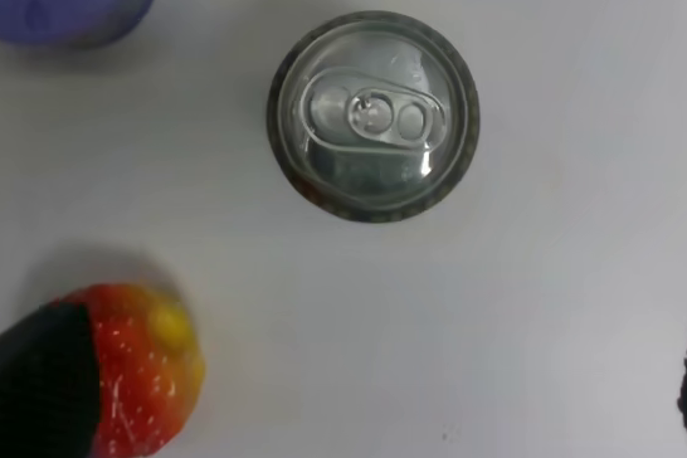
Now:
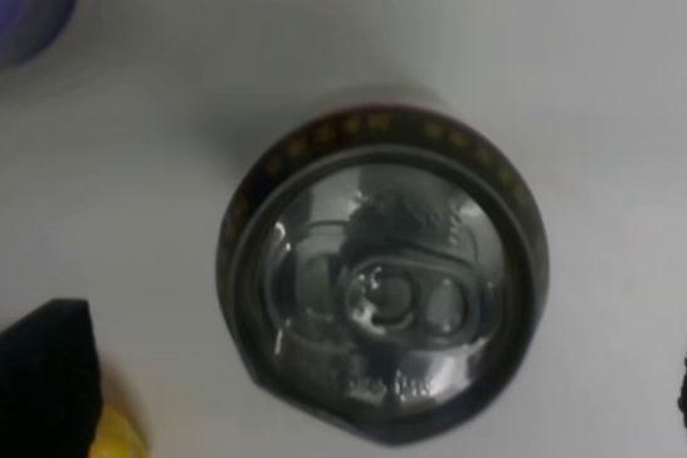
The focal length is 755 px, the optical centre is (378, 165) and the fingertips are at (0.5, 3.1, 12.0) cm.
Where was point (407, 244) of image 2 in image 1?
[386, 81]
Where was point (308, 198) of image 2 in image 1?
[328, 54]
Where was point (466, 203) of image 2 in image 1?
[424, 59]
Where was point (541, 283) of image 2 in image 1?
[474, 118]
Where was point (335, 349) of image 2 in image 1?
[342, 150]
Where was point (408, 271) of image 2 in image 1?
[387, 97]
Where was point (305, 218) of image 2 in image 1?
[325, 67]
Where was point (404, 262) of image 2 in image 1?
[385, 92]
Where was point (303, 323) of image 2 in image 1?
[322, 131]
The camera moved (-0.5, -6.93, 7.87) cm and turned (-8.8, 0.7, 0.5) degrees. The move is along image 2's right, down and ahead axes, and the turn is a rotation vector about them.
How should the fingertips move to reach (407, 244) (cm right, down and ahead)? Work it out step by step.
Match in image 1: (386, 81)
Lens distortion: small
Corrected for the turn = (386, 81) rotated by (8.8, -0.7, -0.5) degrees = (376, -39)
Shift in y = -39 - 244 = -283 px
Pixels from centre = -39 - 165 = -204 px
Depth = (focal length × move down - pixels from centre × move ahead) / shift = (755 × (-6.93) - (-204) × 7.87) / (-283) = (-5232.15 - (-1605.48)) / (-283) = -3626.67 / (-283) = 12.8 cm
Right of the camera = (x - centre x) × depth / focal length = (407 - 378) × 12.8 / 755 = 0.5 cm
Down from the camera = (y - centre y) × depth / focal length = (244 - 165) × 12.8 / 755 = 1.3 cm
From the fingertips = (right, down, depth) - fingertips = (0.5, 1.3, 12.8) - (0.5, 3.1, 12.0) = (0.0, -1.8, 0.8) cm
Would closing now pinch that exact spot? maybe
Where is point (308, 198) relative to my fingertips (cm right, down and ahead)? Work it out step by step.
Match in image 1: (328, 54)
Lens distortion: small
Corrected for the turn = (328, 54) rotated by (8.8, -0.7, -0.5) degrees = (315, -68)
Shift in y = -68 - 198 = -266 px
Pixels from centre = -68 - 165 = -233 px
Depth = (focal length × move down - pixels from centre × move ahead) / shift = (755 × (-6.93) - (-233) × 7.87) / (-266) = (-5232.15 - (-1833.71)) / (-266) = -3398.44 / (-266) = 12.8 cm
Right of the camera = (x - centre x) × depth / focal length = (308 - 378) × 12.8 / 755 = -1.2 cm
Down from the camera = (y - centre y) × depth / focal length = (198 - 165) × 12.8 / 755 = 0.6 cm
From the fingertips = (right, down, depth) - fingertips = (-1.2, 0.6, 12.8) - (0.5, 3.1, 12.0) = (-1.7, -2.5, 0.8) cm
Would closing now pinch that exact spot? no
